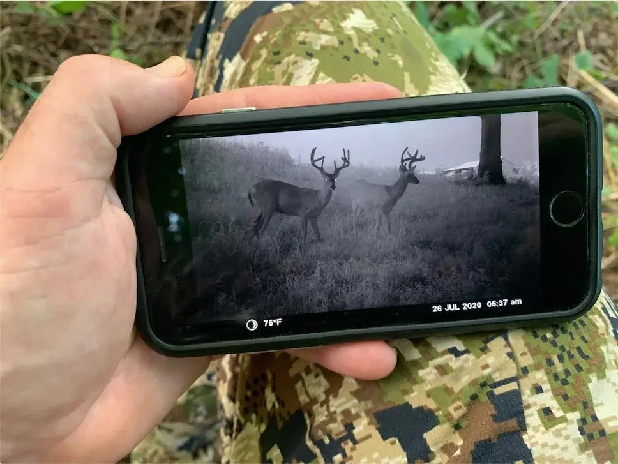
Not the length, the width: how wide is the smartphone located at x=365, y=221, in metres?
0.072
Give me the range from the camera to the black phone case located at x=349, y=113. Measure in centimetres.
24.9
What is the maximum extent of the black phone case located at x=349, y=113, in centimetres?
14.2
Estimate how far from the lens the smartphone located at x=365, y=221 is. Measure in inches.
10.0
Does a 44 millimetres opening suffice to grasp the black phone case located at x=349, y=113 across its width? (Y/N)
N
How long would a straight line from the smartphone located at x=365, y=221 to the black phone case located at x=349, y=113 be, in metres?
0.033
